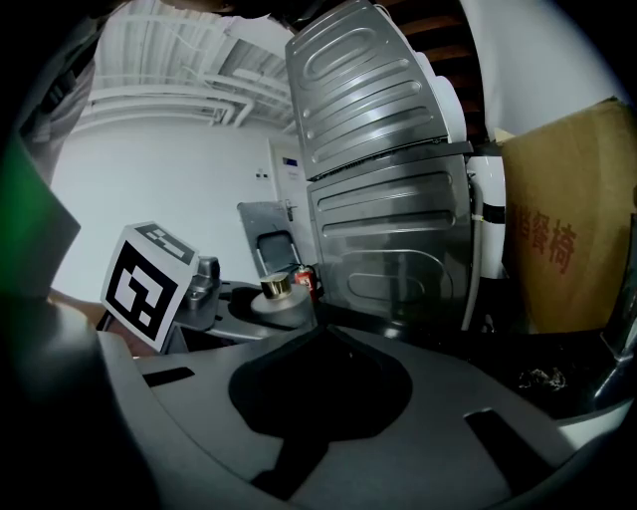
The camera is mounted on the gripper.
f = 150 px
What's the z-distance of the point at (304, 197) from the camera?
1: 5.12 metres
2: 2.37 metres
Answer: 2
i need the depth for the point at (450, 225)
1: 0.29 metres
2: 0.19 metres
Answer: 1
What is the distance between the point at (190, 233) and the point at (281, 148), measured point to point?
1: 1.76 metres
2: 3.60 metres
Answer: 1
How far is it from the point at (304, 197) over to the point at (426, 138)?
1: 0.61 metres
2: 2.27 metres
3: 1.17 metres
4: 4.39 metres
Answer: 2
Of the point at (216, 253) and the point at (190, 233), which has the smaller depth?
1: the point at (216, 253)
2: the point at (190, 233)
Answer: 2
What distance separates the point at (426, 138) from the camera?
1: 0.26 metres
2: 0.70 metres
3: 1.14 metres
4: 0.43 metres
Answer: 1
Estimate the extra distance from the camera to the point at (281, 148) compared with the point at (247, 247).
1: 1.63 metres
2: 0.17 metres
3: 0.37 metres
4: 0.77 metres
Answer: 3
